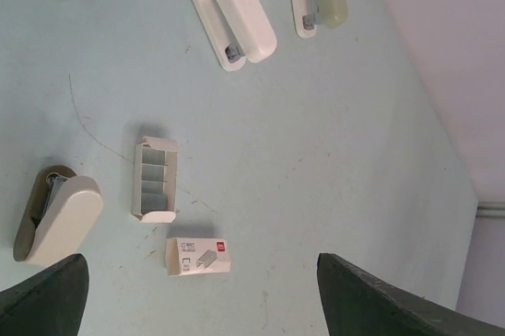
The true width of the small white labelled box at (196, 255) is 3 centimetres.
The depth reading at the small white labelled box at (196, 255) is 32 centimetres.
